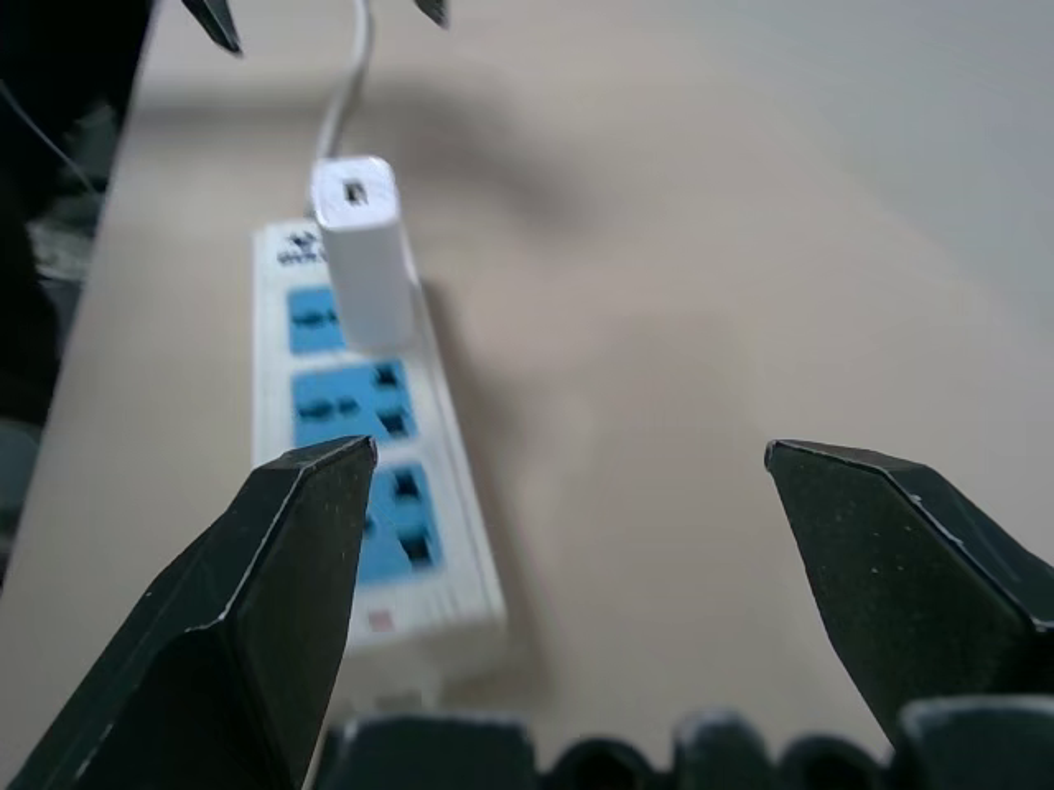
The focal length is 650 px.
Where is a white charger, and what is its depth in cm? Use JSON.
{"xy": [353, 190], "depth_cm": 17.6}
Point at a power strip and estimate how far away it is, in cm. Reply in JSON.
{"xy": [425, 629], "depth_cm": 14.1}
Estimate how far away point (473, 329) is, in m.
0.23
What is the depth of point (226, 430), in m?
0.20
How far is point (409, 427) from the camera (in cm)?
17.8
